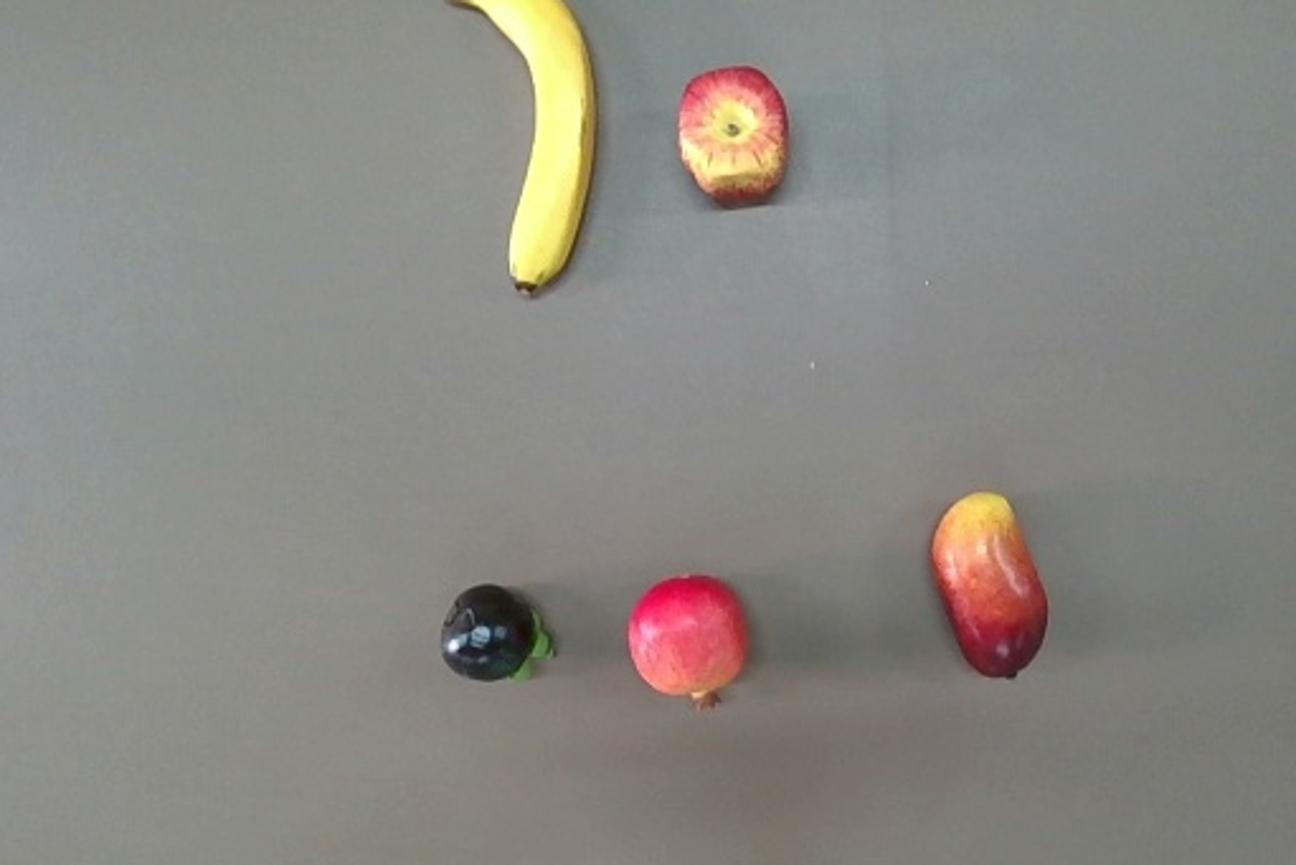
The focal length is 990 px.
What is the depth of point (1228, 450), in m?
0.65
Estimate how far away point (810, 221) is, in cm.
62.1
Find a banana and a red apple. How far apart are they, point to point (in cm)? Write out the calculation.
Banana: pixel (526, 11), depth ≈ 57.3 cm
Red apple: pixel (729, 117), depth ≈ 55.4 cm
Offset in the image plane ≈ 14.0 cm
Depth offset = 57.3 - 55.4 = 1.9 cm
Distance = √(offset in the image plane² + depth offset²) = √(14.0² + 1.9²) = 14.1 cm
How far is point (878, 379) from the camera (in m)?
0.64
